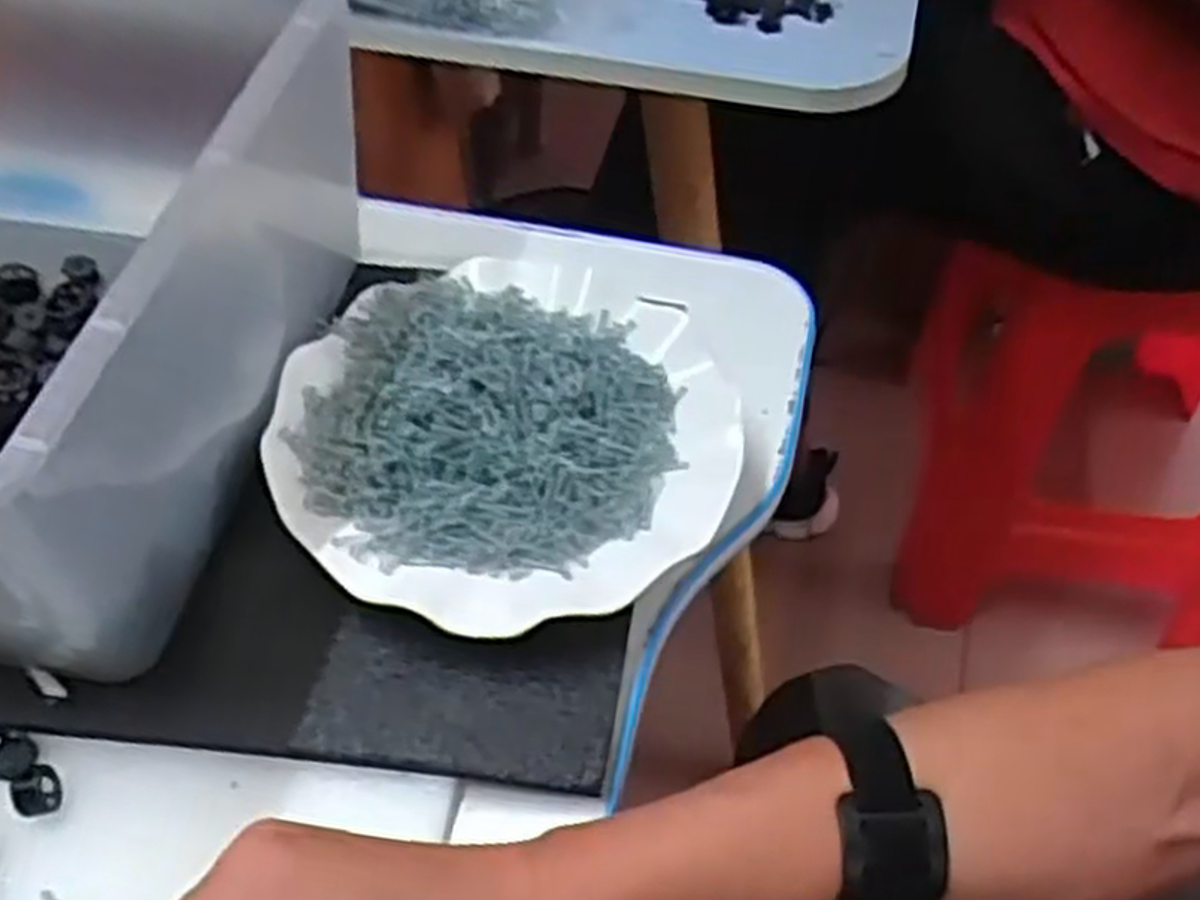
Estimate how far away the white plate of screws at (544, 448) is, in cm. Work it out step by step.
Endpoints: (261, 448), (745, 448)
Physical size ≈ 19.7 cm
Size in pixels = 745 - 261 = 484 px
Focal length ≈ 1150 px
Depth = focal length * physical size / size in pixels = 1150 * 19.7 / 484 = 46.8 cm
